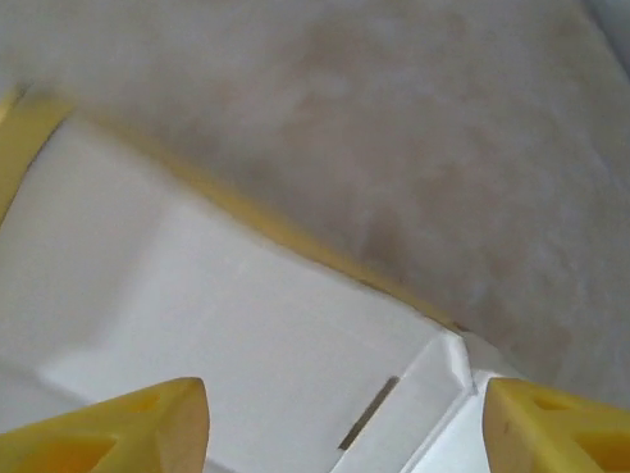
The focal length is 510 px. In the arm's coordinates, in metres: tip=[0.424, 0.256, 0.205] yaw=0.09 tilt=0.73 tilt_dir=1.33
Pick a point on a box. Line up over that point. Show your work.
Box: at (229, 323)
Going straight down, the gripper lands at: (245, 356)
Error right in the picture ≈ -0.009 m
Error up in the picture ≈ 0.018 m
Picture right, in the arm's axes = (cos(yaw), sin(yaw)) = (cos(0.09), sin(0.09)) = (0.996, 0.090)
Picture up, in the arm's axes = (-sin(yaw), cos(yaw)) = (-0.090, 0.996)
Move = error right × picture right + error up × picture up = -0.009 × (0.996, 0.090) + 0.018 × (-0.090, 0.996) = (-0.011, 0.017) m
Target = tip + move = (0.424, 0.256) + (-0.011, 0.017) = (0.413, 0.273) m
Distance to move = √((-0.011)² + 0.017²) = 0.02025 m
Already lined up (within 0.02 m)? 0.02025 ≥ 0.02, so no
